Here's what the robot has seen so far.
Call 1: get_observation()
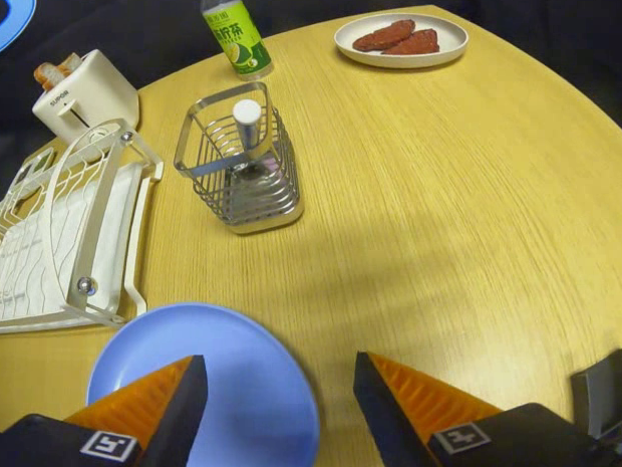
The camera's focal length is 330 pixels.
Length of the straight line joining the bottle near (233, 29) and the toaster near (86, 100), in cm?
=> They're about 23.9 centimetres apart.
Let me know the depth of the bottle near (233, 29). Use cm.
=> 35.0 centimetres.
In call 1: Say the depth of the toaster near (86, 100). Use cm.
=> The toaster near (86, 100) sits about 35.4 centimetres away.
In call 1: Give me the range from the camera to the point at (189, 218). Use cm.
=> Around 30.2 centimetres.
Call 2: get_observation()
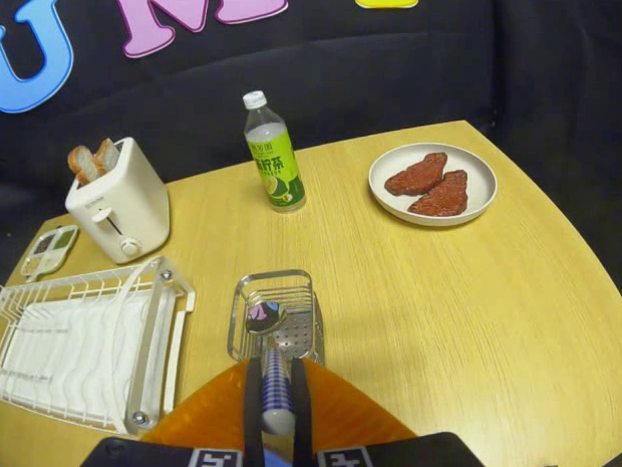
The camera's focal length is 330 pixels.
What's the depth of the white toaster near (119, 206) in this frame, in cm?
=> It's about 42.0 centimetres away.
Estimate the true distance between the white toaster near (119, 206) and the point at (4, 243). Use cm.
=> Approximately 78.0 centimetres.
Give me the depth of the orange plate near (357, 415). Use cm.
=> Maybe 9.3 centimetres.
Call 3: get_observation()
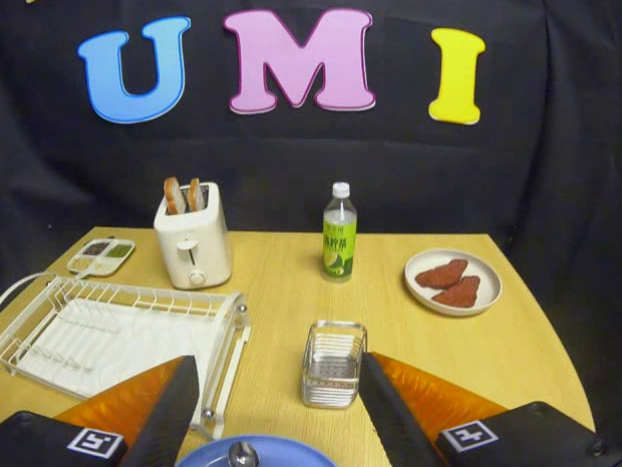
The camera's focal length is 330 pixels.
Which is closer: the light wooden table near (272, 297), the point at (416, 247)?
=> Closer: the light wooden table near (272, 297)
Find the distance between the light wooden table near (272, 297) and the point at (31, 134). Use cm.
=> About 92.6 centimetres, straight-line.
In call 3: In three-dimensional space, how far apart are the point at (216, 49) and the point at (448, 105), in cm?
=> They're about 58.8 centimetres apart.
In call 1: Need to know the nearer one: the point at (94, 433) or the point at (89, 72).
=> That would be the point at (94, 433).
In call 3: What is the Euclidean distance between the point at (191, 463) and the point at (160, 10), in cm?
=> Approximately 99.9 centimetres.
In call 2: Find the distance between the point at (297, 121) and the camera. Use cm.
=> Estimated at 69.7 centimetres.
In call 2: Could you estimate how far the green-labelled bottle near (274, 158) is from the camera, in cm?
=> I'd say 43.5 centimetres.
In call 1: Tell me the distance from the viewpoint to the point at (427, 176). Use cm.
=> Estimated at 25.2 centimetres.
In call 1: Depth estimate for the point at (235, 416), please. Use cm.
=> Close to 18.2 centimetres.
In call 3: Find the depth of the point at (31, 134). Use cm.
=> I'd say 69.0 centimetres.
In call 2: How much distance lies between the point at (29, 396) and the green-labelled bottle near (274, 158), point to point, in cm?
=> 57.2 centimetres or so.
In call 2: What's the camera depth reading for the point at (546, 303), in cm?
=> Its depth is about 28.9 centimetres.
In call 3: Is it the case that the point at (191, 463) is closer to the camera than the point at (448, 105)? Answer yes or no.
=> Yes.
